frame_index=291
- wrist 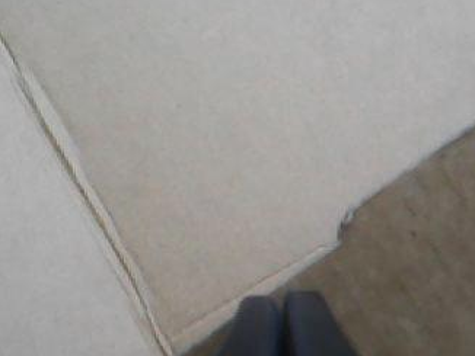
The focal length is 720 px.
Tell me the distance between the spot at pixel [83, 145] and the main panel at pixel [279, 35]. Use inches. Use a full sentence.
The spot at pixel [83, 145] and the main panel at pixel [279, 35] are 2.9 in apart.
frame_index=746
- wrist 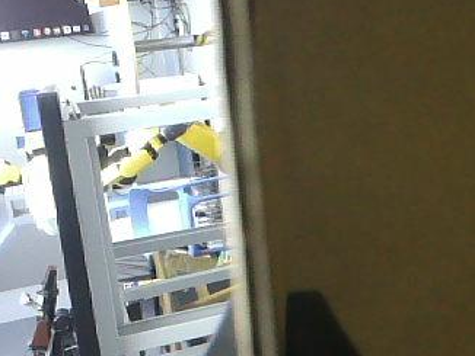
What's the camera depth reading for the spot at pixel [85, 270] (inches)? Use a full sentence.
The spot at pixel [85, 270] lies at roughly 90.1 in from the camera.
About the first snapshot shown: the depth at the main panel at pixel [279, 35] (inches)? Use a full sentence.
The estimated depth of the main panel at pixel [279, 35] from the camera is 9.2 in.
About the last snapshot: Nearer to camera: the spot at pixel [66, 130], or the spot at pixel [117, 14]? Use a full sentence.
For the spot at pixel [66, 130] versus the spot at pixel [117, 14], closer to the camera is the spot at pixel [66, 130].
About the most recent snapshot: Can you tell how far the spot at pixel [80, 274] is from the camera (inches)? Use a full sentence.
Seen from the camera, the spot at pixel [80, 274] lies at a depth of 90.0 in.
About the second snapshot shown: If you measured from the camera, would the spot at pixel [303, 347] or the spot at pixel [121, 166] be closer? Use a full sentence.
Comparing how far the spot at pixel [303, 347] and the spot at pixel [121, 166] are from the camera, the nearer is the spot at pixel [303, 347].
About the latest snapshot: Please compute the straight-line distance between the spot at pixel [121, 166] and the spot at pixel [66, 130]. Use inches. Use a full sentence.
In the real scene, the spot at pixel [121, 166] and the spot at pixel [66, 130] are separated by 122.9 in, point to point.
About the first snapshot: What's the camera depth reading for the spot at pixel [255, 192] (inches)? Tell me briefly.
The depth of the spot at pixel [255, 192] is 8.8 in.
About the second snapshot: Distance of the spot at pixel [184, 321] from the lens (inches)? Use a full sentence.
The camera's distance to the spot at pixel [184, 321] comes out to 94.1 in.
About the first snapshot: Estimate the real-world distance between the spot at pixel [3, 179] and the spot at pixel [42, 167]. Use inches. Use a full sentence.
As the crow flies, the spot at pixel [3, 179] to the spot at pixel [42, 167] is 0.5 in.
